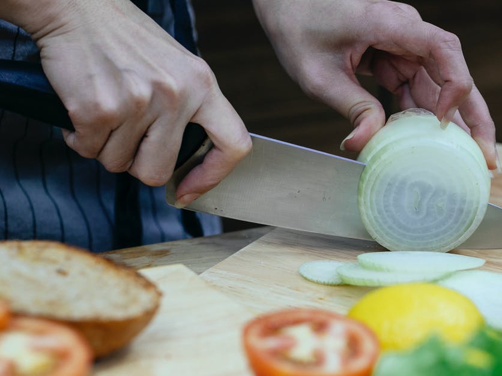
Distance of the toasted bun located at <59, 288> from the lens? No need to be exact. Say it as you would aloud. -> Five hundred three millimetres.
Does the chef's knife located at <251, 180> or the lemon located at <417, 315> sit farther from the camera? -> The chef's knife.
